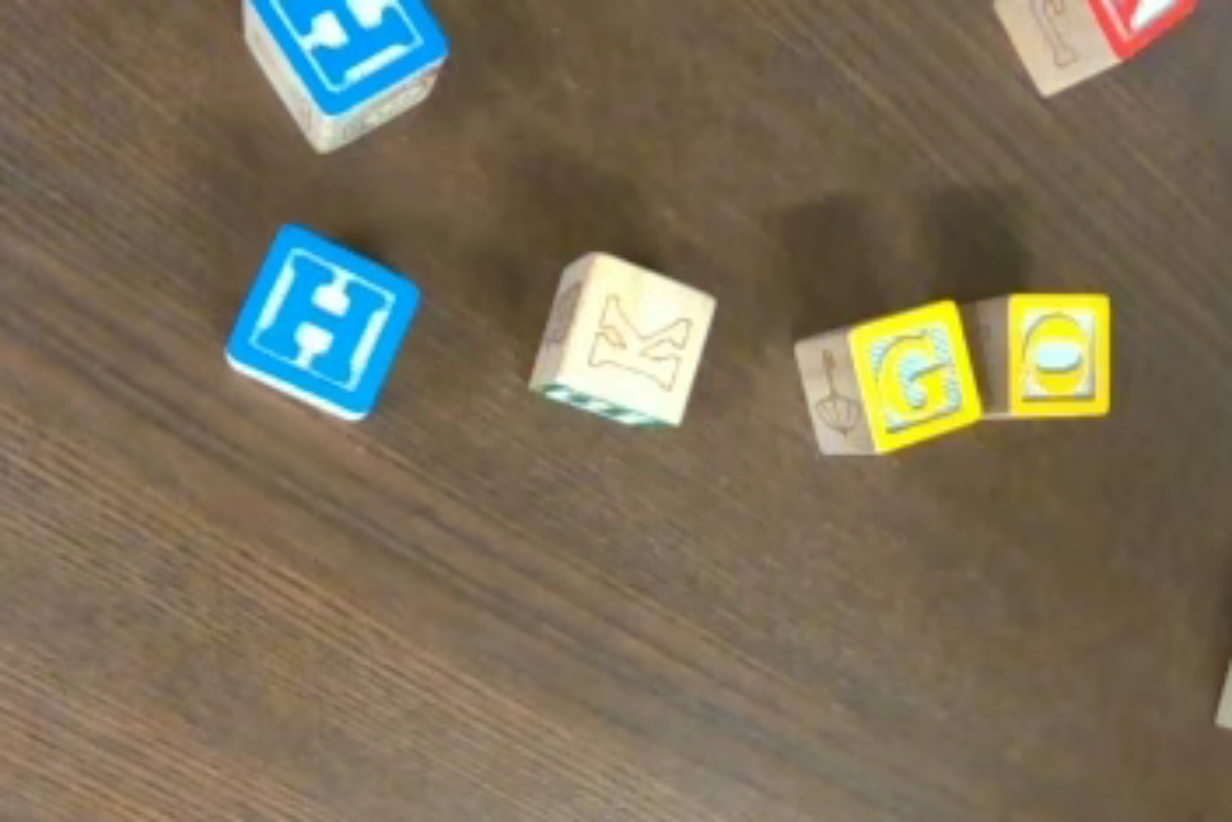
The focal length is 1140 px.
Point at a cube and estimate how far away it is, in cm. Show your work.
Location: (330, 306)
Edge pixels: (254, 292), (394, 357)
Span in the image = sqrt((394 - 254)^2 + (357 - 292)^2) = 154 px
Physical span ≈ 3.0 cm
Depth = focal length * physical span / span in the image = 1140 * 3.0 / 154 = 22.2 cm
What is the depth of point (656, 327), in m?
0.25
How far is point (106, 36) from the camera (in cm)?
24.0
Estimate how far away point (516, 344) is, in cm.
27.2
